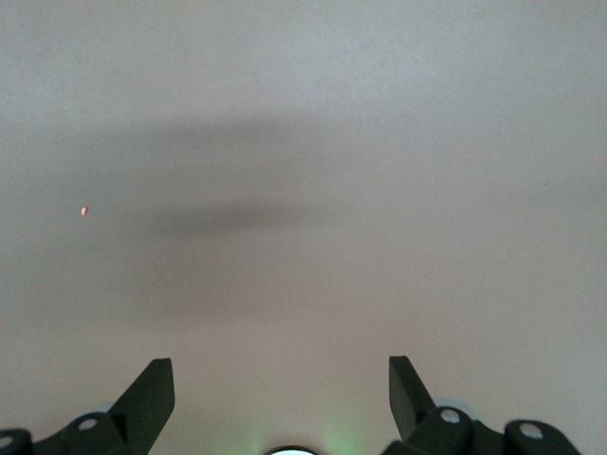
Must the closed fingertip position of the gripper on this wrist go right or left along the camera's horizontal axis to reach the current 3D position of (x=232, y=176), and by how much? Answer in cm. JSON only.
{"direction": "left", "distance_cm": 8.9}

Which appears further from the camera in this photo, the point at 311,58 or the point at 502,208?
the point at 502,208

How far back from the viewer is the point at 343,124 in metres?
0.479

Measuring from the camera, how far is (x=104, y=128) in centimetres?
47.8

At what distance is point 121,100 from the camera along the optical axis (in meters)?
0.466

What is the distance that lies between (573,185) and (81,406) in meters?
0.872

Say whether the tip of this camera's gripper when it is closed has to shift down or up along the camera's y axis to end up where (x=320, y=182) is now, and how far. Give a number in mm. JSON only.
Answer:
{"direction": "up", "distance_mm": 124}

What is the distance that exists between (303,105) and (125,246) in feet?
1.075

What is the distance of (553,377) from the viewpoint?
0.630 m

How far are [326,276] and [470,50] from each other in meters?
0.355

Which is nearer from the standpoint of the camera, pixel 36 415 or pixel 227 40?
pixel 227 40

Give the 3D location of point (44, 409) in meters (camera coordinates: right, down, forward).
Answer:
(-0.467, 0.321, 0.648)

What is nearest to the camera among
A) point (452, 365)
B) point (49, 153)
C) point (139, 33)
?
point (139, 33)

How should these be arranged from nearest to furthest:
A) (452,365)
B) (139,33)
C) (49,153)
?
1. (139,33)
2. (49,153)
3. (452,365)

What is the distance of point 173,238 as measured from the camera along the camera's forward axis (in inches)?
21.01

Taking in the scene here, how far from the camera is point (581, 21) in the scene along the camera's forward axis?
437 mm

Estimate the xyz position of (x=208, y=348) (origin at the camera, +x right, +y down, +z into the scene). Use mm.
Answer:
(-161, 197, 603)

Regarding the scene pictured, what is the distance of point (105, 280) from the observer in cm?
55.7

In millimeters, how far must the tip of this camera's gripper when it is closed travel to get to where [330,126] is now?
373

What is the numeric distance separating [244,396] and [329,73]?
540 millimetres

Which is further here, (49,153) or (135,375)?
(135,375)

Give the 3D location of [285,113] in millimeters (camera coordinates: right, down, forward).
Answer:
(-27, -149, 473)

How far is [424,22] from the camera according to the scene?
1.432ft

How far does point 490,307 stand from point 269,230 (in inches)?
14.53

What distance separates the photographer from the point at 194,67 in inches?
17.84

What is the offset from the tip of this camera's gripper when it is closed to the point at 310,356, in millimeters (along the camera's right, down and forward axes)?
(19, 153, 447)

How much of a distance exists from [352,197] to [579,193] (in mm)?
320
